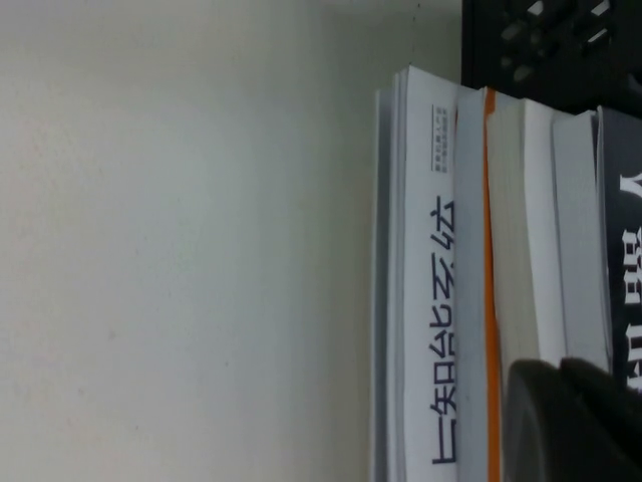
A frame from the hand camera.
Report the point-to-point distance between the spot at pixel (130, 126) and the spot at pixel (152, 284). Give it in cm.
Roughly 6.7 cm.

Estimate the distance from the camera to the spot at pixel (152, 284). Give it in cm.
Roughly 25.1 cm.

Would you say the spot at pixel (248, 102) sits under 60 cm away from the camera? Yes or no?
Yes.

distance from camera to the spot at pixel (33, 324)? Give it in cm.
Roughly 22.3 cm.

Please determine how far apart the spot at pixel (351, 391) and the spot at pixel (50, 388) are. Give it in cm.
Roughly 14.1 cm.

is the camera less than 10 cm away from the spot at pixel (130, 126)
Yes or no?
No.

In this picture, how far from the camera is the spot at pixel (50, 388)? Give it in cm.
Roughly 22.3 cm.

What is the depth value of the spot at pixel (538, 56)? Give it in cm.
Roughly 30.9 cm.

